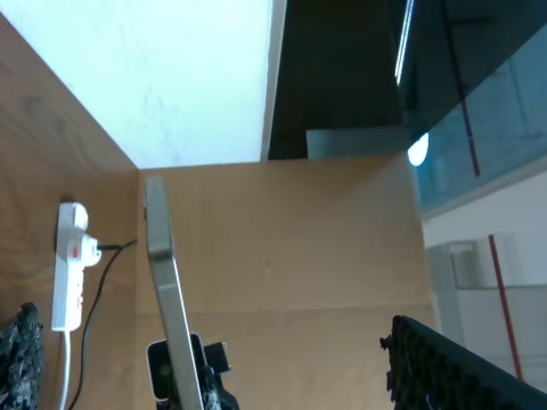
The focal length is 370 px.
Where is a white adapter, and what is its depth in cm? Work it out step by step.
Position in the image: (76, 245)
Edge pixels: (73, 330), (81, 205)
Span in the image = √((81 - 73)² + (330 - 205)²) = 125 px
Actual span ≈ 20.6 cm
Depth = focal length × actual span / span in the image = 370 × 20.6 / 125 = 61.0 cm
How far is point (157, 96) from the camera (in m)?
0.715
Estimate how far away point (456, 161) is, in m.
2.916
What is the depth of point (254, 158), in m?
1.035
